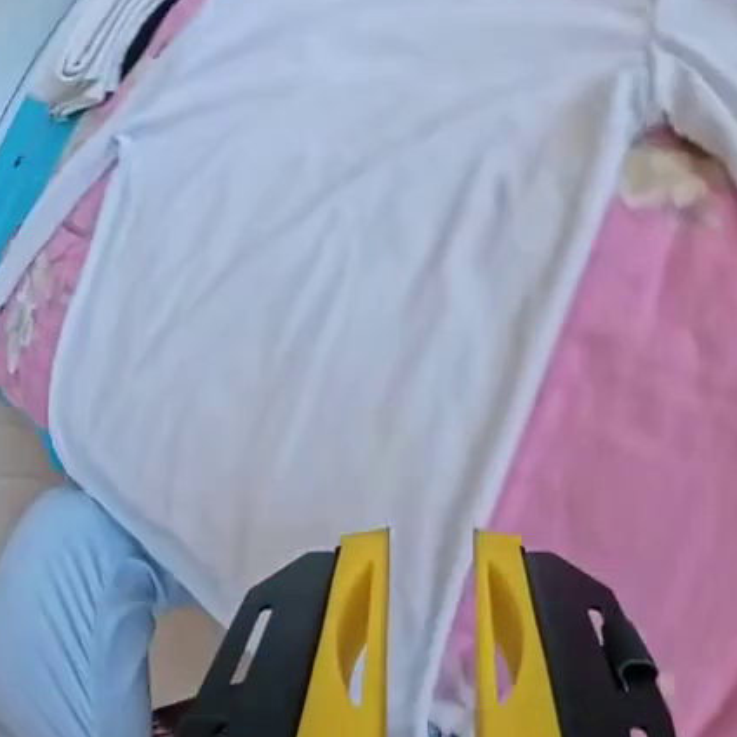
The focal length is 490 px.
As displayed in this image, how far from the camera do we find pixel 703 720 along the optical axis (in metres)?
0.140

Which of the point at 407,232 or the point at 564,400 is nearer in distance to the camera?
the point at 564,400

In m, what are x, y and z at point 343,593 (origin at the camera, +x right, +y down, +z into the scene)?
(-0.006, 0.043, 0.087)

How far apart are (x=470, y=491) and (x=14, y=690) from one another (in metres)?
0.545

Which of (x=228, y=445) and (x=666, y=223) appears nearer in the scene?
(x=666, y=223)

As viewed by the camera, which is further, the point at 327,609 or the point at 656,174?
the point at 656,174

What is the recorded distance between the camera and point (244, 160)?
15.63 inches

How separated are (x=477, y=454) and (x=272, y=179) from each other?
0.869ft

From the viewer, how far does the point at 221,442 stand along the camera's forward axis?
0.334m

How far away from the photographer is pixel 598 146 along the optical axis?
239 millimetres

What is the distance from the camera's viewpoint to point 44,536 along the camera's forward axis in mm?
491

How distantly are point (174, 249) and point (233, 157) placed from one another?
9.1 cm

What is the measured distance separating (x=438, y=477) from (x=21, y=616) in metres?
0.511

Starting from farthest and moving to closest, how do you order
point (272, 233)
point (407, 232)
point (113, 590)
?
1. point (113, 590)
2. point (272, 233)
3. point (407, 232)

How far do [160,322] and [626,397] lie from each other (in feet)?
1.176

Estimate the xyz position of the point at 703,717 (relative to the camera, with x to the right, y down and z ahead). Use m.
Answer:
(0.149, 0.143, 0.141)

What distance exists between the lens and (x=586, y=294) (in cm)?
22.5

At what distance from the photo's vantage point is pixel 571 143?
249mm

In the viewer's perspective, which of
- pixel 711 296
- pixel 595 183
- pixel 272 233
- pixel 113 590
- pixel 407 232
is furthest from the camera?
pixel 113 590

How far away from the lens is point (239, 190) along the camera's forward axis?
15.35 inches

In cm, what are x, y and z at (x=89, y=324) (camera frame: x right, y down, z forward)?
(-28.7, -6.2, 47.9)

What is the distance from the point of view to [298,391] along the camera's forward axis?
30.4cm

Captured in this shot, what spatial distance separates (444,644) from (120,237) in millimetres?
481
